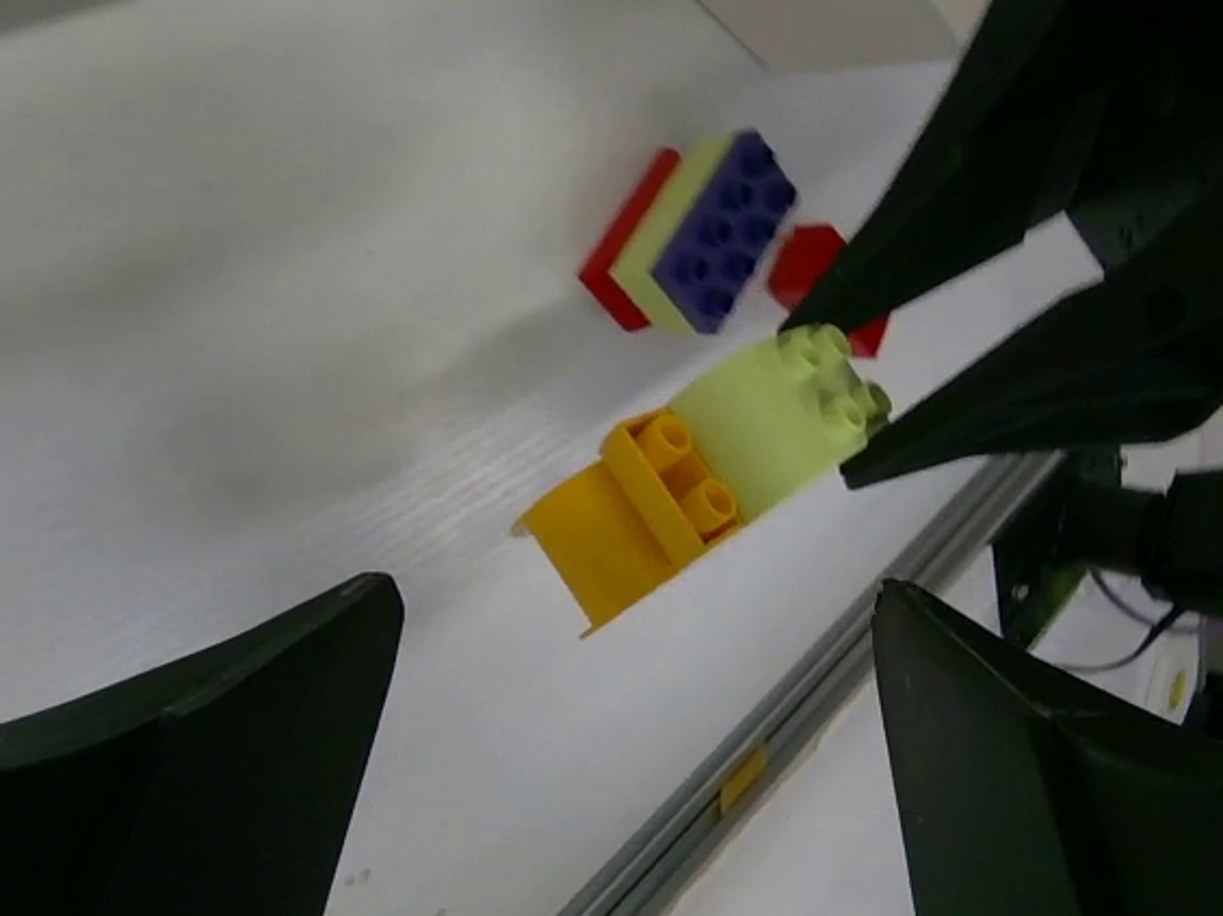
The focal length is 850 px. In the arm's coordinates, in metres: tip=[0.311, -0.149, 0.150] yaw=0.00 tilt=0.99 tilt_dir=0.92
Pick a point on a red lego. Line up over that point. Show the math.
Red lego: at (812, 247)
Where the gripper would land: (320, 506)
Gap right in the image ≈ 0.203 m
Gap up in the image ≈ 0.091 m
Image right, in the arm's axes = (cos(yaw), sin(yaw)) = (cos(0.00), sin(0.00)) = (1.000, 0.000)
Image up, in the arm's axes = (-sin(yaw), cos(yaw)) = (0.000, 1.000)
Move = gap right × image right + gap up × image up = 0.203 × (1.000, 0.000) + 0.091 × (0.000, 1.000) = (0.203, 0.091) m
Target = tip + move = (0.311, -0.149) + (0.203, 0.091) = (0.514, -0.058) m
Length of the move = √(0.203² + 0.091²) = 0.222 m
Lined up before moving (within 0.02 m)? 0.222 ≥ 0.02, so no
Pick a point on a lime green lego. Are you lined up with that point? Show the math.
Lime green lego: at (782, 410)
Where the gripper would land: (320, 506)
Gap right in the image ≈ 0.049 m
Gap up in the image ≈ 0.031 m
Image right, in the arm's axes = (cos(yaw), sin(yaw)) = (cos(0.00), sin(0.00)) = (1.000, 0.000)
Image up, in the arm's axes = (-sin(yaw), cos(yaw)) = (0.000, 1.000)
Move = gap right × image right + gap up × image up = 0.049 × (1.000, 0.000) + 0.031 × (0.000, 1.000) = (0.049, 0.031) m
Target = tip + move = (0.311, -0.149) + (0.049, 0.031) = (0.360, -0.118) m
Length of the move = √(0.049² + 0.031²) = 0.058 m
Lined up (within 0.02 m)? 0.058 ≥ 0.02, so no
